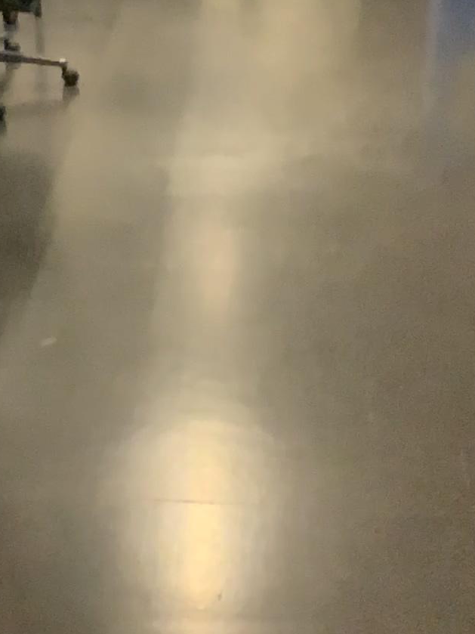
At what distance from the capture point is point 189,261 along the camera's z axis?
10.0 ft

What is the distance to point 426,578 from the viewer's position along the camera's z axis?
211 cm

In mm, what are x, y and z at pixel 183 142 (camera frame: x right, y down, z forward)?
(-168, -541, 3734)

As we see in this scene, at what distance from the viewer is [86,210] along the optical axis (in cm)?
330

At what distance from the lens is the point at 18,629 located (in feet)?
6.48

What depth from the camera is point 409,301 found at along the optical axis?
9.58 feet

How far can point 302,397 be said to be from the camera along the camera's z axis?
2563 mm

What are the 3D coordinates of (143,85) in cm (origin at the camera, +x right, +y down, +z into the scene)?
(-33, -80, 416)

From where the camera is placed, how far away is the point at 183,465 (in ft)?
7.73

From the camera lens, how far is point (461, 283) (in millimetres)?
3003

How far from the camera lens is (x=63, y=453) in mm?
2376
